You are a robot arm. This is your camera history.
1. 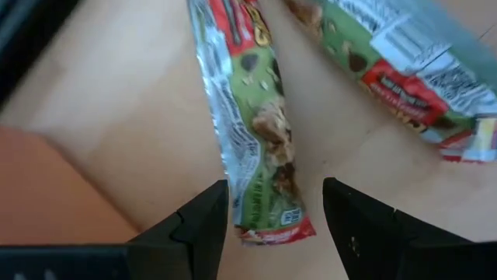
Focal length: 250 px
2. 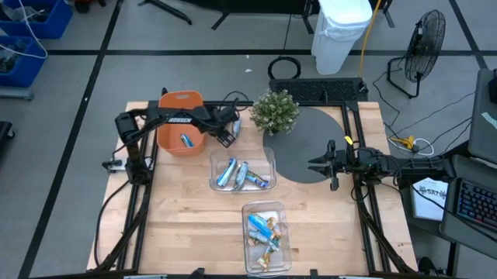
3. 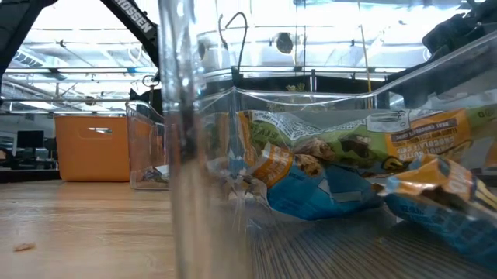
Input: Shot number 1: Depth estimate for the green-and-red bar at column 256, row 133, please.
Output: 0.104 m
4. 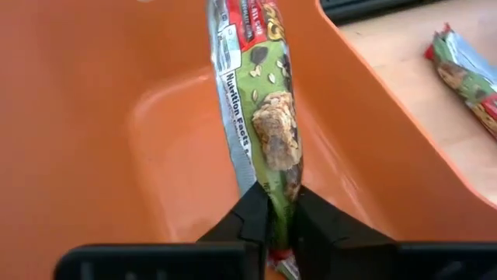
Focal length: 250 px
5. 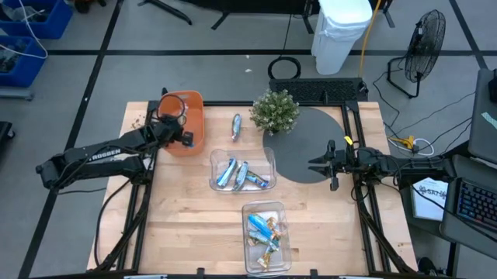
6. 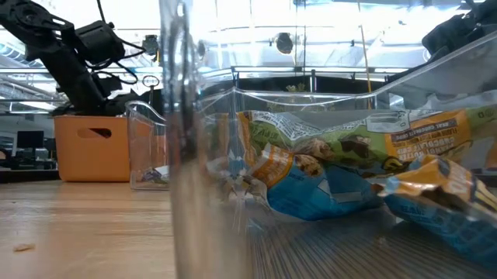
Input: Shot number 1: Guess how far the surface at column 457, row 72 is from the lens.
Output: 0.083 m
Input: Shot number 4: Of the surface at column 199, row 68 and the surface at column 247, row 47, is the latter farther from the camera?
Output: No
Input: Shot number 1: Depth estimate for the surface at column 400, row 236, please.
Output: 0.060 m
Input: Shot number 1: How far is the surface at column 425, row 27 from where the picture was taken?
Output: 0.087 m
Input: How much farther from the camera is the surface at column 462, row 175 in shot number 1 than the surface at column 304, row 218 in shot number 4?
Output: 0.034 m
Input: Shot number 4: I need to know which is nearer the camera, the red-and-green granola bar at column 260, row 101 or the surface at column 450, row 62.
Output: The red-and-green granola bar at column 260, row 101
